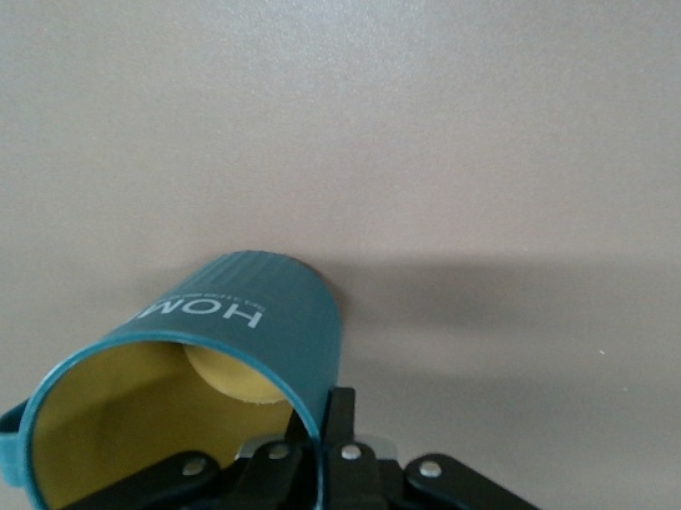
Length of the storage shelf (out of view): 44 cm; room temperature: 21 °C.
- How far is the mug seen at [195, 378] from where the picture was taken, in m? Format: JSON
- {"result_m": 0.209}
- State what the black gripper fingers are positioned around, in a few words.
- The rim of the mug
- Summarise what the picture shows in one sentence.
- A black gripper holds the rim of a blue mug with a yellow interior, which lies on its side on a plain grey surface.
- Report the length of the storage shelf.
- 44 cm
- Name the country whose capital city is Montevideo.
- Montevideo is the capital of Uruguay.
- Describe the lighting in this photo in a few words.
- Dim and soft, with shadows
